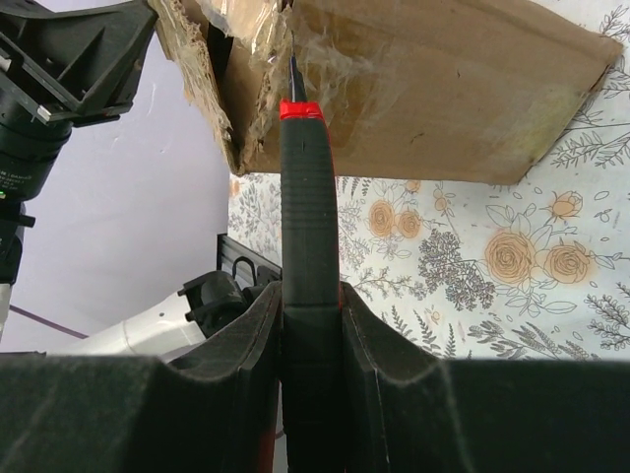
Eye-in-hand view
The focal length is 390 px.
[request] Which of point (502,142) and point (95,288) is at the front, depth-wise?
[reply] Point (502,142) is the nearer one.
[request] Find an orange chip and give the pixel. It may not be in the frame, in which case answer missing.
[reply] missing
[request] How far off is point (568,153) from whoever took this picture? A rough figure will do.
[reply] It's about 254 millimetres away.
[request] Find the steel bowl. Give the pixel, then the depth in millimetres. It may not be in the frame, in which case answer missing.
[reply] missing
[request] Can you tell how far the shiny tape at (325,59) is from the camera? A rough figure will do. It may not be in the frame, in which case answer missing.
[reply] Its depth is about 152 millimetres.
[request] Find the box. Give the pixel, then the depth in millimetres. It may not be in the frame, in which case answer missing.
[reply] (443,89), 189 millimetres
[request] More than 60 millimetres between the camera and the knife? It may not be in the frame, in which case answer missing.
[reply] Yep
